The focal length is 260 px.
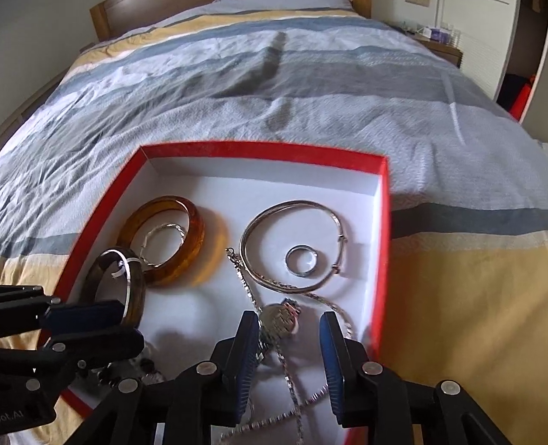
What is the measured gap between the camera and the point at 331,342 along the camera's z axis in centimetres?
9.0

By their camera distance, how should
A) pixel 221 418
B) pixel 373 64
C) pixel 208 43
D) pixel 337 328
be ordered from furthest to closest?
pixel 208 43, pixel 373 64, pixel 337 328, pixel 221 418

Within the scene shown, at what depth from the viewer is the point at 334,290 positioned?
147mm

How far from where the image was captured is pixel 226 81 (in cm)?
34.9

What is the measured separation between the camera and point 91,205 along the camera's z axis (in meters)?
0.228

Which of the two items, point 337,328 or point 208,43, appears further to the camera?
point 208,43

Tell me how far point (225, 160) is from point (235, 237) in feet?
0.209

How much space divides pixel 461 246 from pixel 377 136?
125 millimetres

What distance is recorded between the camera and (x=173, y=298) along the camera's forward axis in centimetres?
15.8

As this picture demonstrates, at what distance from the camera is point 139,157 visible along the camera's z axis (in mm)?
208

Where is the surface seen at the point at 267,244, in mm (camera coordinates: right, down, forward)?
(-4, 14, 172)

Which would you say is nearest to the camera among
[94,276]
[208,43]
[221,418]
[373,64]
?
[221,418]

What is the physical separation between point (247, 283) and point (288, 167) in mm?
87

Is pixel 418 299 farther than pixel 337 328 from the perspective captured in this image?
Yes

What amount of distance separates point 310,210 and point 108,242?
6.36 inches

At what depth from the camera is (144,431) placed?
0.050m

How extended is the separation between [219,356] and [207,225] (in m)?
0.118

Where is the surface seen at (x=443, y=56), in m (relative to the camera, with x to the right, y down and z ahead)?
(0.932, -0.997, 1.042)

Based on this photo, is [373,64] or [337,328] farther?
[373,64]

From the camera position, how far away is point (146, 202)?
214 millimetres

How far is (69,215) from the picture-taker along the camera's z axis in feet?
0.750

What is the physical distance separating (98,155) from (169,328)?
0.906 feet

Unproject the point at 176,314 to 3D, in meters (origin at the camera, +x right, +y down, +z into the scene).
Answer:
(-0.063, 0.057, 0.152)
